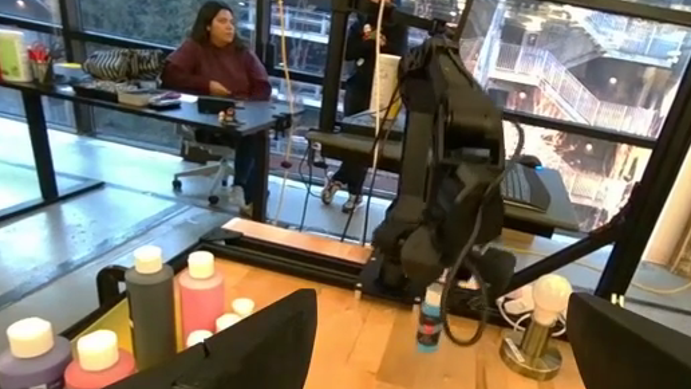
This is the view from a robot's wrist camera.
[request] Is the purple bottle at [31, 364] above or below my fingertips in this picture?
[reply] below
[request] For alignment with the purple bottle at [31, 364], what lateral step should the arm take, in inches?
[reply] left: 12.4
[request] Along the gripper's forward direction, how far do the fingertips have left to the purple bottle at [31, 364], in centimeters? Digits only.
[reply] 19.9
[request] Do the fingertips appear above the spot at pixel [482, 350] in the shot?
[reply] yes
